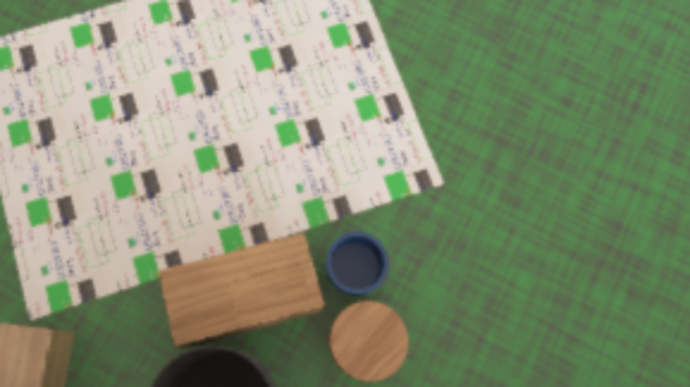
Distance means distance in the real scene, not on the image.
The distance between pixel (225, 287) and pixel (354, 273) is 98 mm.
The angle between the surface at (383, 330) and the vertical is 90 degrees.
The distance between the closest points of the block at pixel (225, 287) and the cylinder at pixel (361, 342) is 11 mm.
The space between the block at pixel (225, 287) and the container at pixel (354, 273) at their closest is 10 mm.
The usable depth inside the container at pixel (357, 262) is 23 mm.
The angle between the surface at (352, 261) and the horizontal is 1 degree.
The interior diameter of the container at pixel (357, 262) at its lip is 34 mm.
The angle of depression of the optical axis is 76 degrees.
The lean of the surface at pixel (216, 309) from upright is 90 degrees.
